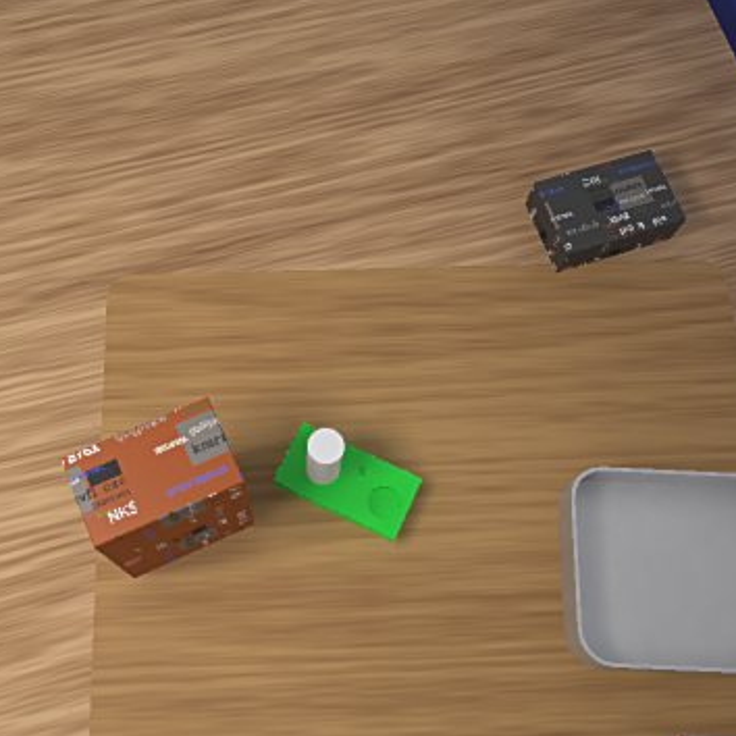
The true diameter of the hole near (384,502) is 2.4 centimetres.
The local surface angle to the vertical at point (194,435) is 90 degrees.
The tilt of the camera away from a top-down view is 20 degrees.
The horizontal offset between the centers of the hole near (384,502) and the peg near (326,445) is 5.0 centimetres.
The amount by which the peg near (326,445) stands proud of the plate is 6.3 centimetres.
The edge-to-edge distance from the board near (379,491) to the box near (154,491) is 2.4 centimetres.
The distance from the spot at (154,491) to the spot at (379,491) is 19.7 centimetres.
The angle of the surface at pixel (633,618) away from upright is 90 degrees.
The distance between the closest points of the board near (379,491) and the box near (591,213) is 20.8 centimetres.
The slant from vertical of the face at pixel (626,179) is 90 degrees.
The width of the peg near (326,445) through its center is 2.4 centimetres.
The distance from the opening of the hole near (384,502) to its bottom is 0.6 centimetres.
